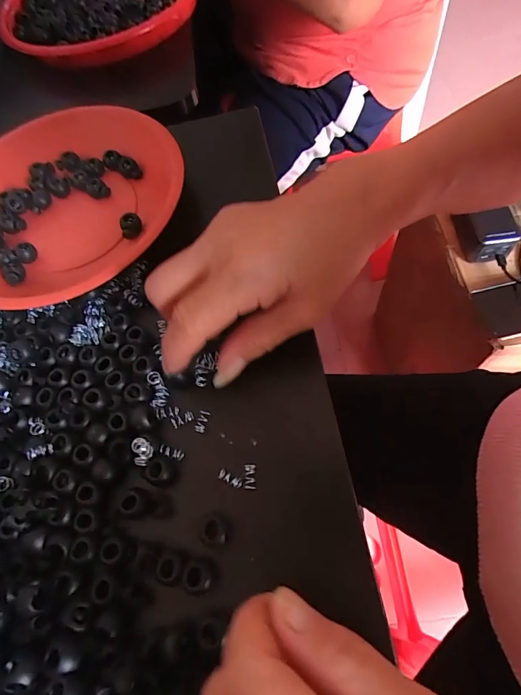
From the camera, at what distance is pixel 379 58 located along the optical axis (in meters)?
0.59

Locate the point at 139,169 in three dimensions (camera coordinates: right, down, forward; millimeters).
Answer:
(-101, -148, 320)

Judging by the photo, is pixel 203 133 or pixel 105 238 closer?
pixel 105 238

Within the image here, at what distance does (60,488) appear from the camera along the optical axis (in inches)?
8.46

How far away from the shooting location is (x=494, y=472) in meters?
0.30

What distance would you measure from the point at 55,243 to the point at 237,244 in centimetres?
19.2

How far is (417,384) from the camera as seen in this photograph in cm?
46.7

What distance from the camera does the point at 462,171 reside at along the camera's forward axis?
224mm

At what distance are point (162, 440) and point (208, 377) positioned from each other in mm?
45

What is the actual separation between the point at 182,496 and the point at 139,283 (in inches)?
5.64

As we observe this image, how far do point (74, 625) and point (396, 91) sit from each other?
2.585ft

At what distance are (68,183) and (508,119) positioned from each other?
327mm

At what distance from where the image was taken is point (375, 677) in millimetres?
126

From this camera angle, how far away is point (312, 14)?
49.9cm

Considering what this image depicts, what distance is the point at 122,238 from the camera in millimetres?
294

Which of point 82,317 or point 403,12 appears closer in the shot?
point 82,317

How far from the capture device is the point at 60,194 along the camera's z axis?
1.058ft

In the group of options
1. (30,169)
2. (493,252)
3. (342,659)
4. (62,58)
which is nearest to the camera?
(342,659)

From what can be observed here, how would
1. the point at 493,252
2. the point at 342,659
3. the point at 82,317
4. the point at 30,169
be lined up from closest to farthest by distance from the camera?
the point at 342,659
the point at 82,317
the point at 30,169
the point at 493,252

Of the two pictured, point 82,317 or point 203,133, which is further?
point 203,133

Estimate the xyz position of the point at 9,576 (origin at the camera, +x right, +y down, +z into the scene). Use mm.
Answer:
(-126, 115, 198)

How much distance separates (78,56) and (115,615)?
50.3 cm

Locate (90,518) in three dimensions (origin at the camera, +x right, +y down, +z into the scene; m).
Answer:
(-0.089, 0.090, 0.206)
